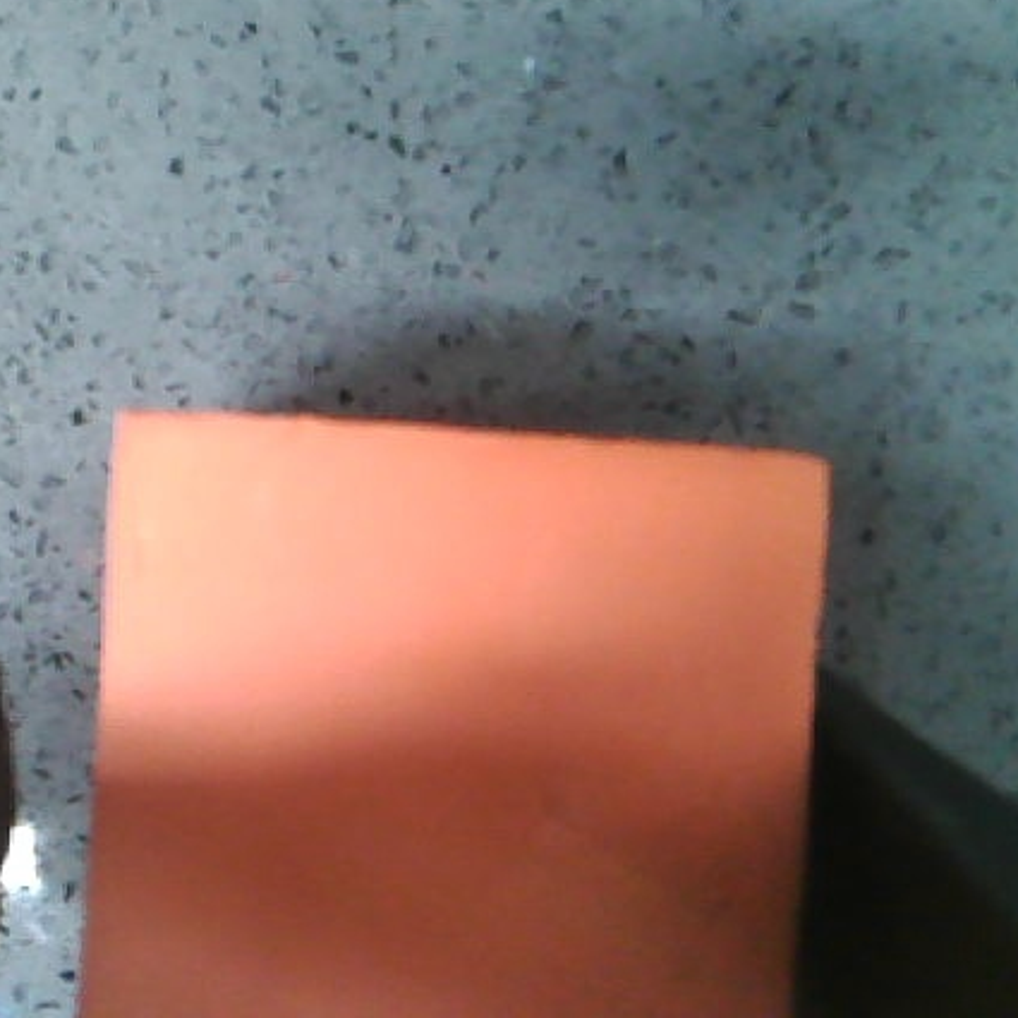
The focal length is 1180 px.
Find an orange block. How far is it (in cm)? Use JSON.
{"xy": [456, 729], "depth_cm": 9.5}
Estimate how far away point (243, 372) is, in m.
0.157
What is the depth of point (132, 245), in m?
0.158
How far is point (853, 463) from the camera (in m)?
0.160
